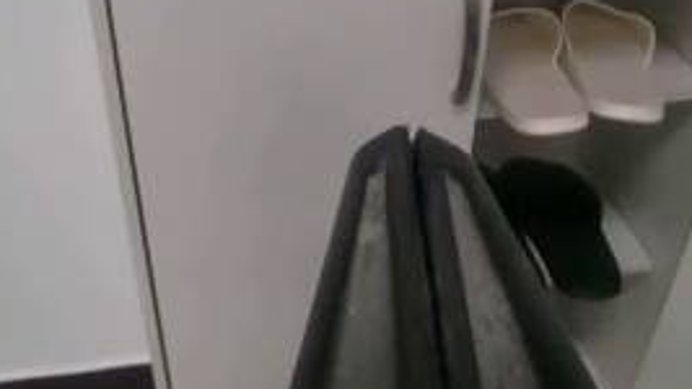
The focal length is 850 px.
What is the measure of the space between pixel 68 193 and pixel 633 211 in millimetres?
580

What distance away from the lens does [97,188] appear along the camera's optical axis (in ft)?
2.911

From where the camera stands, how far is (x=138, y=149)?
0.538 meters

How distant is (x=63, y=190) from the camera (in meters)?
0.882

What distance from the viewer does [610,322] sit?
36.55 inches

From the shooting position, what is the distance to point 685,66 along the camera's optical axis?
0.742 m

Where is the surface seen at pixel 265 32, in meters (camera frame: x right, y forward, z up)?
(-0.048, 0.509, 0.097)

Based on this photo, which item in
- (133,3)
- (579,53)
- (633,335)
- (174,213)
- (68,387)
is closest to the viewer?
(133,3)

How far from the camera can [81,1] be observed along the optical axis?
76.0cm

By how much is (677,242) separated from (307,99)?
0.415 meters

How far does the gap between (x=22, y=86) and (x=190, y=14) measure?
14.80 inches

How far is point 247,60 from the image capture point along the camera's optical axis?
0.519 meters

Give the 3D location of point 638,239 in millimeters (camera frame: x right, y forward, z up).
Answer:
(297, 863, -46)

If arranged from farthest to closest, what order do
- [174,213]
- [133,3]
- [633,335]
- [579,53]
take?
[633,335] > [579,53] > [174,213] > [133,3]

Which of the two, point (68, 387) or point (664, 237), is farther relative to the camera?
point (68, 387)

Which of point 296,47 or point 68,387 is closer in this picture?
point 296,47

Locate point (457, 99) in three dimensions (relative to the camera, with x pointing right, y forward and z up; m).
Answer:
(0.075, 0.571, 0.063)

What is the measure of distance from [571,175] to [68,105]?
0.510 metres

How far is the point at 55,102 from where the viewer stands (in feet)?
2.681

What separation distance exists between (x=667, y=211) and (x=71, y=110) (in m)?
0.577

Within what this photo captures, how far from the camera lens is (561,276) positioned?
807mm

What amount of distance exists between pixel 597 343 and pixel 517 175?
212mm

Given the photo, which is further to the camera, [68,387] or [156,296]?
[68,387]
